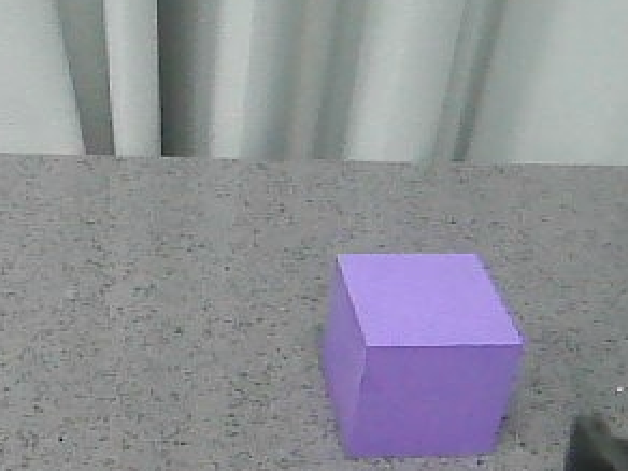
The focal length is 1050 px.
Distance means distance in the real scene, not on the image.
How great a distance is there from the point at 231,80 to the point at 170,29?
0.046m

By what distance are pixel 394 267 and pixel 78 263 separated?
16.9 centimetres

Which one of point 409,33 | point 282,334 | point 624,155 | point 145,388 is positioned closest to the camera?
point 145,388

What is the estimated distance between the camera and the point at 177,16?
0.607 metres

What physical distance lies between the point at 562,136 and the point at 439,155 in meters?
0.073

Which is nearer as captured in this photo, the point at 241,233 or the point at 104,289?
the point at 104,289

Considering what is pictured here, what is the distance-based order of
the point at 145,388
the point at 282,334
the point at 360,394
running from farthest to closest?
the point at 282,334 → the point at 145,388 → the point at 360,394

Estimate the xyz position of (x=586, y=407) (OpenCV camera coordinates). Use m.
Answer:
(0.117, 0.075, 0.473)

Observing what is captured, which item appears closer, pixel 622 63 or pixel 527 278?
pixel 527 278

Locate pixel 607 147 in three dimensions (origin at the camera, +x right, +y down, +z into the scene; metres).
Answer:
(0.174, -0.052, 0.660)

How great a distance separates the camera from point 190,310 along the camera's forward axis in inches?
19.54

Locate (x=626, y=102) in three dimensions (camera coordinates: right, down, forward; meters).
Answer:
(0.180, -0.077, 0.643)

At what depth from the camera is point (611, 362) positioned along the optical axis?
50.2cm

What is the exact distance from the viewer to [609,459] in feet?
0.317

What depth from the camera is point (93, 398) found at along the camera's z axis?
43.9 centimetres

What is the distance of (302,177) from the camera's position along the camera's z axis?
611mm

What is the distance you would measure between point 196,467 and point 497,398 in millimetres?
121

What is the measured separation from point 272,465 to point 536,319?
169 mm

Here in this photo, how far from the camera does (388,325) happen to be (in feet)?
1.336

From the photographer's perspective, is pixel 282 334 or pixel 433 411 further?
pixel 282 334

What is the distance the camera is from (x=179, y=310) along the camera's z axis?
49.5 centimetres

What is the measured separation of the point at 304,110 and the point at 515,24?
0.133 m

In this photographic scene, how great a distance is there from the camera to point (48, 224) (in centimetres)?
54.3
